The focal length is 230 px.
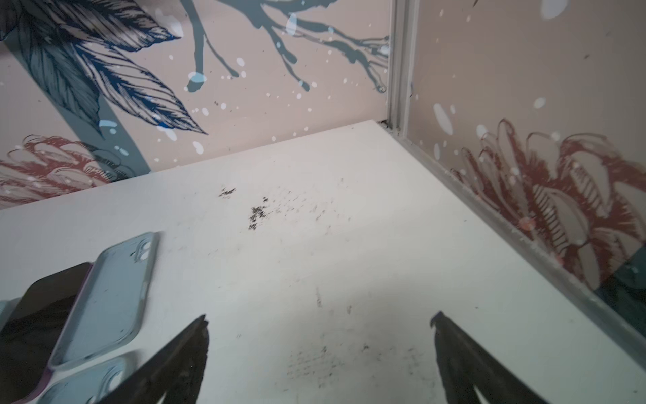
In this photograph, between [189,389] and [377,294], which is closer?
[189,389]

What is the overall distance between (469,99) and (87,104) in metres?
0.658

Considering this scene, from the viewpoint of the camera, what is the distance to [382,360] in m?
0.192

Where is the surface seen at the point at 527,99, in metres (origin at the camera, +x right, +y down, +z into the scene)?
(0.236, -0.107, 0.259)

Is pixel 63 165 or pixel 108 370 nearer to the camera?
pixel 108 370

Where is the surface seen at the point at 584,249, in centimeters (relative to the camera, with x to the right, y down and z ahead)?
(28.2, 5.0, 24.2)

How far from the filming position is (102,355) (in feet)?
0.733

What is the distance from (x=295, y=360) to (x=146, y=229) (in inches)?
12.20

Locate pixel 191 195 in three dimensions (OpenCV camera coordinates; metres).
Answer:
(-0.233, -0.007, 0.407)

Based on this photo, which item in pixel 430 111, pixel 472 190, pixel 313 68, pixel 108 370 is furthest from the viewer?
pixel 313 68

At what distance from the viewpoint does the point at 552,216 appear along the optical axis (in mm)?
264

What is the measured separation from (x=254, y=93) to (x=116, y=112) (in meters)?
0.264

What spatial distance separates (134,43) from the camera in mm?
389

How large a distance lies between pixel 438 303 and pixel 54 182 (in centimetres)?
72.5

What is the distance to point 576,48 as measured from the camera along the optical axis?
0.206m

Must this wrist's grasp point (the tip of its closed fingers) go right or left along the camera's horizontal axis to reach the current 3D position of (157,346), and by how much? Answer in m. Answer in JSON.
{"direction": "left", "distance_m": 0.162}

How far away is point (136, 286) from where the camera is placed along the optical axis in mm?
277

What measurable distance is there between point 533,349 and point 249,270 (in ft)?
0.908

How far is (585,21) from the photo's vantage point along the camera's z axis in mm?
196

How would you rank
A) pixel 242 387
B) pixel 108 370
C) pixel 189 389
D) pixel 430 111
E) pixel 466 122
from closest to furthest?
pixel 189 389
pixel 242 387
pixel 108 370
pixel 466 122
pixel 430 111

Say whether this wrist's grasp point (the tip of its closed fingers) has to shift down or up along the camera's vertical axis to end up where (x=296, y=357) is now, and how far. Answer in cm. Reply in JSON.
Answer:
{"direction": "down", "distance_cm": 8.0}

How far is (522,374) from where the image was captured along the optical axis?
0.173m

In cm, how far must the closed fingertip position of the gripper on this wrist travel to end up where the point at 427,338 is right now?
15.3

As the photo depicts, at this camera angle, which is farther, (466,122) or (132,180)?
(132,180)

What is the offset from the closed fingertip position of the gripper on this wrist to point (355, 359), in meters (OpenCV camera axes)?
(0.029, 0.077, 0.099)

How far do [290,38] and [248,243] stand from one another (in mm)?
367

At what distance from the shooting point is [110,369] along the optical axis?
0.212 metres
